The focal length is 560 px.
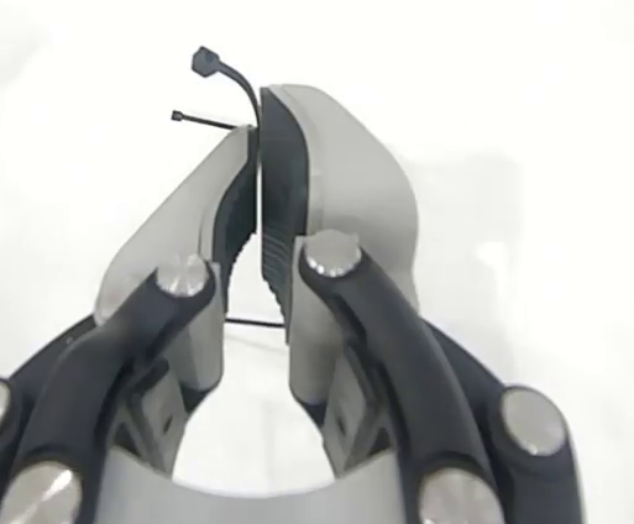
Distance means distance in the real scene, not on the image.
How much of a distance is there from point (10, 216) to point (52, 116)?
0.212 ft

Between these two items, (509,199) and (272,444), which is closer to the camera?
(509,199)

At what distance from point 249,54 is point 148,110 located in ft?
0.209

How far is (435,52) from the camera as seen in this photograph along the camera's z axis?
0.233m

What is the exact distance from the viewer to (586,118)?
22.0 centimetres

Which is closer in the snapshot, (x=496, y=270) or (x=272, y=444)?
(x=496, y=270)

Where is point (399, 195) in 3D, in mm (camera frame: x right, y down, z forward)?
(14, -13, 101)

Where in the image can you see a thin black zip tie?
[207, 62]

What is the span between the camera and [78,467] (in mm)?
67

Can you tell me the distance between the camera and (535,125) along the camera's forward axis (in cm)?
22.5

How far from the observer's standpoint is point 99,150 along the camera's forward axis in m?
0.289

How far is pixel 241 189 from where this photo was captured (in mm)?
104

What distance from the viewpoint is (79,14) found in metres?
0.288

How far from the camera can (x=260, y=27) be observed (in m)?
0.255

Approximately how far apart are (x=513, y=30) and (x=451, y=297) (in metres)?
0.114

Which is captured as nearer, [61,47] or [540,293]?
[540,293]

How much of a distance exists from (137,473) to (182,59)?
24.4 centimetres

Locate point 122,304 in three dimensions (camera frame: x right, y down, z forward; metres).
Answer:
(-0.030, 0.006, 0.087)
